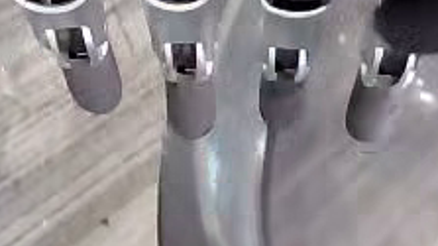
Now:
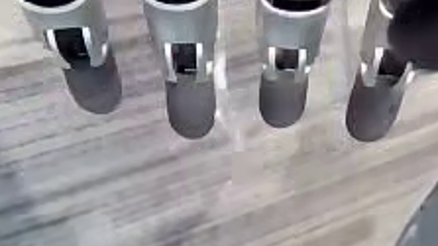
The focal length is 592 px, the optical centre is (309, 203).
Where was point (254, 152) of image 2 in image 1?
[32, 92]
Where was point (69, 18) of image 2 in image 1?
on the gripper
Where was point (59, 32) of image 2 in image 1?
on the gripper
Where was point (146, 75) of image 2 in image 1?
out of view
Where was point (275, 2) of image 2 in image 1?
on the gripper
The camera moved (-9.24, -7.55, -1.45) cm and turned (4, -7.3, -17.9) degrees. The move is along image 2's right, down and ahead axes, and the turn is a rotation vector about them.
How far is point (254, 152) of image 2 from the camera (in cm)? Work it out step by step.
In image 1: (32, 92)
Lens distortion: small
Corrected for the turn = (32, 92) rotated by (-4, 7.3, 17.9) degrees = (159, 74)
Parallax in x = 159 - 254 = -95 px
Pixels from centre = 159 - 309 = -150 px
Depth = (focal length · move right - pixels from centre · move ahead) / parallax = (592 · (-9.24) - (-150) · (-1.45)) / (-95) = (-5470.08 - 217.5) / (-95) = -5687.58 / (-95) = 59.9 cm
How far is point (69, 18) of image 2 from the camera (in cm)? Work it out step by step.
In image 1: it moves with the camera, so can't triangulate
Depth ≈ 12.8 cm
